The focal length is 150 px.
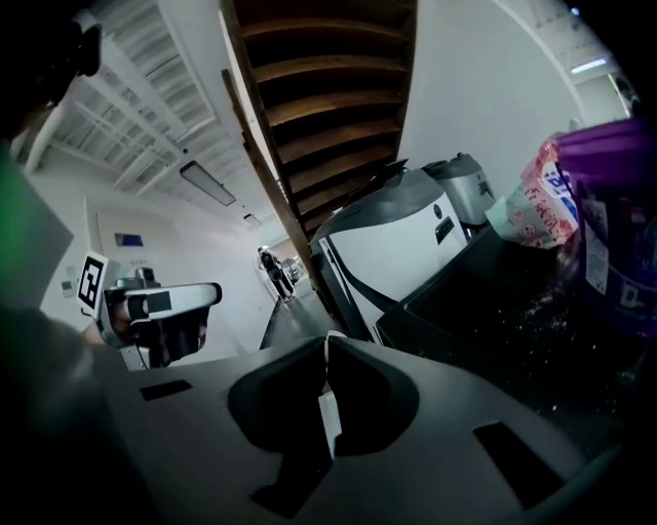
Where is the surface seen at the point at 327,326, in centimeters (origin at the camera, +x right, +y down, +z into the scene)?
(1.3, 83.0, 188.9)

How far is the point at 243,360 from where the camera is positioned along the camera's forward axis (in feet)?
0.22

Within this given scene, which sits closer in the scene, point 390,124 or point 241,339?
point 390,124

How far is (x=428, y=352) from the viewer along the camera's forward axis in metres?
0.14

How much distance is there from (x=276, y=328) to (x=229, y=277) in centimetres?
120.9

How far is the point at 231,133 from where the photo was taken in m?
1.14

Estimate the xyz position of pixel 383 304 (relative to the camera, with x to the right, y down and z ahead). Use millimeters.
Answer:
(194, 146, 504)

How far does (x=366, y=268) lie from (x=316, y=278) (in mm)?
1163

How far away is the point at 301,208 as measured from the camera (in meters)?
1.46

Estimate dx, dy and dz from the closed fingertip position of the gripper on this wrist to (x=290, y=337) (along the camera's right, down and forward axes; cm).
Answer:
(-52.2, 104.0, 194.9)

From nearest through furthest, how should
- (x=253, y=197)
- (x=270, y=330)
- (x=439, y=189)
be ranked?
(x=439, y=189) → (x=270, y=330) → (x=253, y=197)

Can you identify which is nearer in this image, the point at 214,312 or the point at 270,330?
the point at 214,312

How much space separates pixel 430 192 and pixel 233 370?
0.62 meters

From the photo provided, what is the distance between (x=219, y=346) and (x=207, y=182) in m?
1.85

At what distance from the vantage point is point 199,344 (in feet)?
0.49

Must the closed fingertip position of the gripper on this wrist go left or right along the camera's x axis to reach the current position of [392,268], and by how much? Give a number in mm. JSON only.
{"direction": "right", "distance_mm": 204}

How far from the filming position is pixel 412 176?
428 millimetres

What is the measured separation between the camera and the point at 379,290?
503 mm

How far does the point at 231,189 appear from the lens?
94.95 inches

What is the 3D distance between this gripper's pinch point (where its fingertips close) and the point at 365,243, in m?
0.39

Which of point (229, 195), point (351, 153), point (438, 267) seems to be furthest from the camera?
point (229, 195)

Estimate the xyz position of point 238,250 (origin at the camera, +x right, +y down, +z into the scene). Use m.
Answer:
(-2.028, -0.254, 3.274)

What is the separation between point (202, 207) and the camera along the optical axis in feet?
7.65

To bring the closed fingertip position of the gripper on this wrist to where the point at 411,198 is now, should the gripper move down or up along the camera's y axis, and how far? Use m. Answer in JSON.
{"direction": "up", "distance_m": 0.242}

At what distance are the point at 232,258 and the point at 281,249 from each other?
78.24 inches

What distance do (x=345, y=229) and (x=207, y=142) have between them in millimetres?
1983
